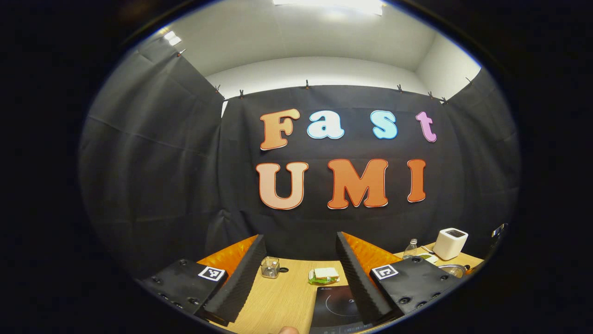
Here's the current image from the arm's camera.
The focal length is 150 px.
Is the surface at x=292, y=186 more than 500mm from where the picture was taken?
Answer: yes
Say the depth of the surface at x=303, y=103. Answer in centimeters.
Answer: I'd estimate 105.2cm.
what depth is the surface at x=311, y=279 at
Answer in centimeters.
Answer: The camera is 49.6cm from the surface at x=311, y=279.
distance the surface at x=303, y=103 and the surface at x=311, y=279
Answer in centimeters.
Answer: It's about 128.5cm.
